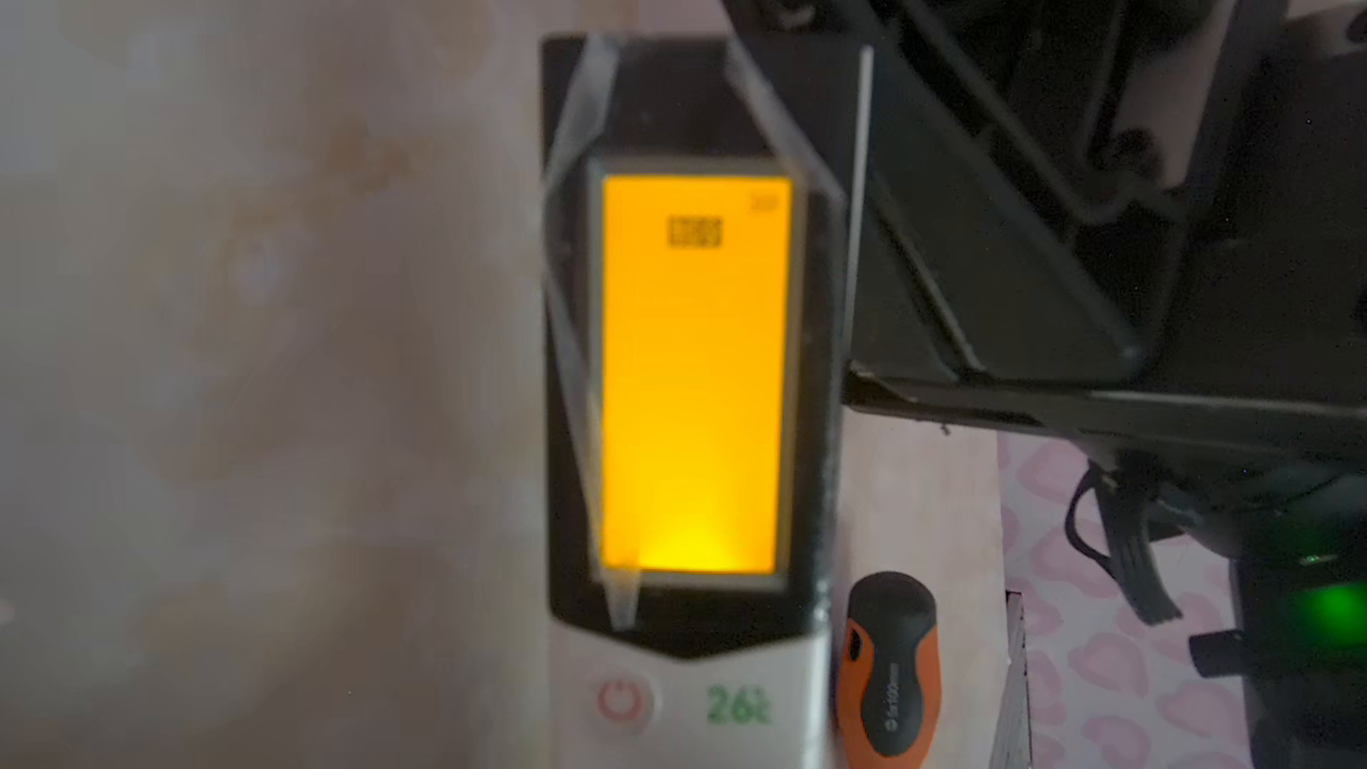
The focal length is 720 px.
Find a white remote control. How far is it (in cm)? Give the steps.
Position in the image: (687, 749)
Opposite edges: (549, 554), (832, 554)
Apparent span = 832 - 549 = 283 px
True span ≈ 2.6 cm
Depth = focal length * true span / apparent span = 720 * 2.6 / 283 = 6.6 cm
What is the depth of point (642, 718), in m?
0.069
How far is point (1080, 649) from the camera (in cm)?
62.4
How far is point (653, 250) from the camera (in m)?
0.062
